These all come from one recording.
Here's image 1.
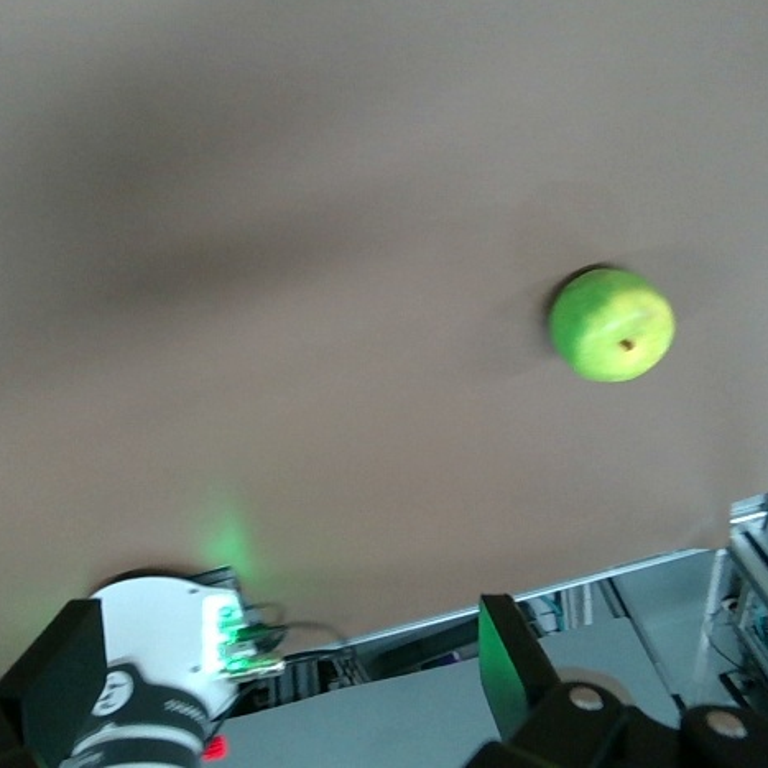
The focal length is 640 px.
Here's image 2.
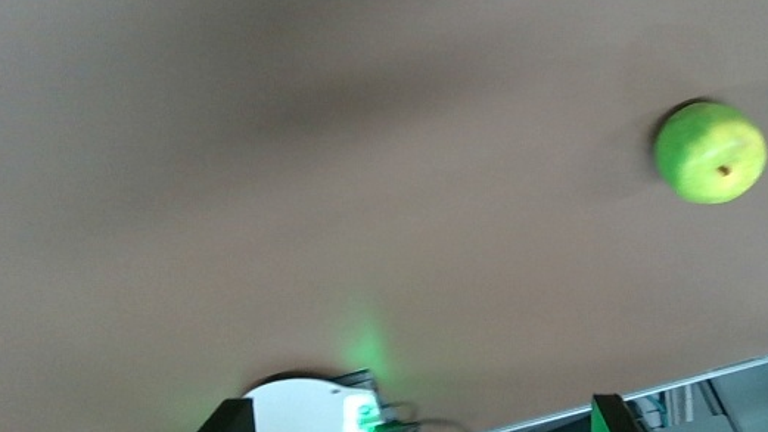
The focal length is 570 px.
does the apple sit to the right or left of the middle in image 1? right
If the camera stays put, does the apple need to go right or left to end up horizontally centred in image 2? left
